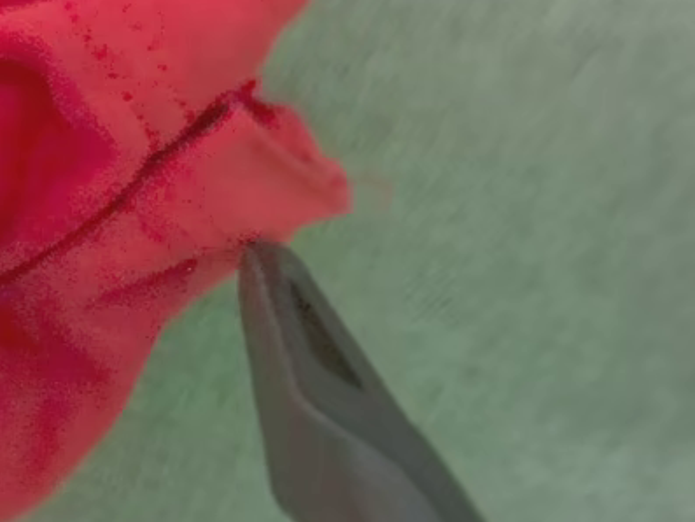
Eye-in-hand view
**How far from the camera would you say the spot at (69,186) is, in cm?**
10cm.

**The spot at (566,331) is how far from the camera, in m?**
0.13m.

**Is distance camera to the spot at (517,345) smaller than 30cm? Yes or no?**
Yes.

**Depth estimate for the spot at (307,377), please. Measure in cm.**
9cm.

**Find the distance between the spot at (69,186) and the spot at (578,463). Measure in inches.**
3in.

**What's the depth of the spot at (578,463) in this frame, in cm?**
14cm.

